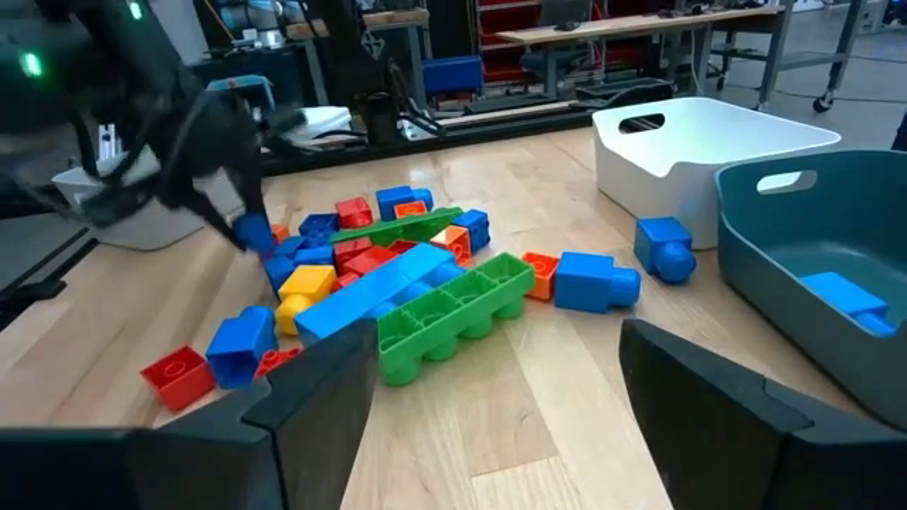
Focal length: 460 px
- Which horizontal direction in the frame should the gripper slide to line up with the small blue block at (662, 245)?
(A) left
(B) right
- B
- In which horizontal direction in the image must the small orange square block at (543, 292) be moved to line up with the gripper?
(A) left
(B) right
- A
- Would a person carrying the small red block at (177, 376) over to the small orange square block at (543, 292) have to move it toward the right or the left side of the photo?
(A) right
(B) left
- A
- Assuming the small orange square block at (543, 292) stays put, should the small red block at (177, 376) be carried down or up in the picture to reach it?
(A) down
(B) up
- B
